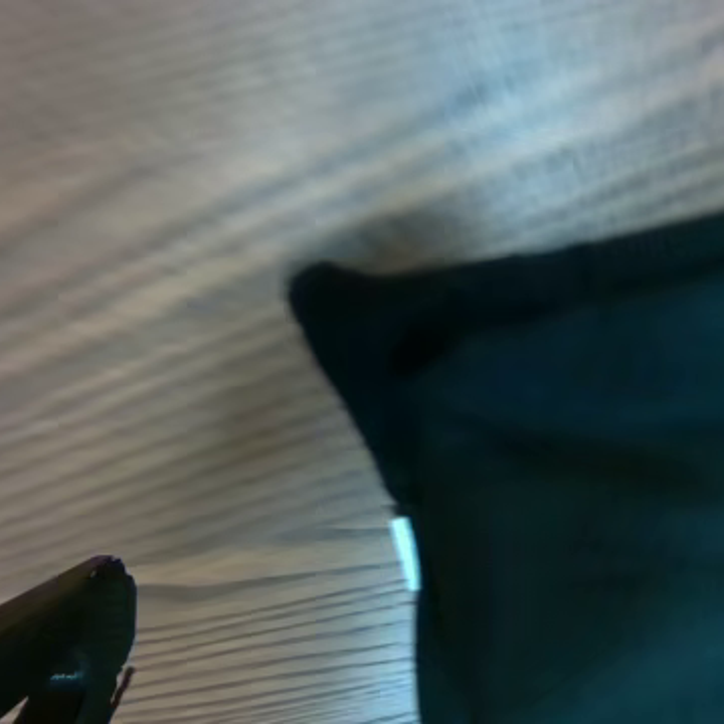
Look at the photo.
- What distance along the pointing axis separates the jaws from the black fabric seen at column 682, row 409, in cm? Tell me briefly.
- 10.6cm forward.
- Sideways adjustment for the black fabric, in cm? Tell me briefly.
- Probably 7.4cm to the right.
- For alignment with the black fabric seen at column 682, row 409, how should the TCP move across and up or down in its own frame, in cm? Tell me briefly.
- Move 7.4cm to the right and 3.0cm down.
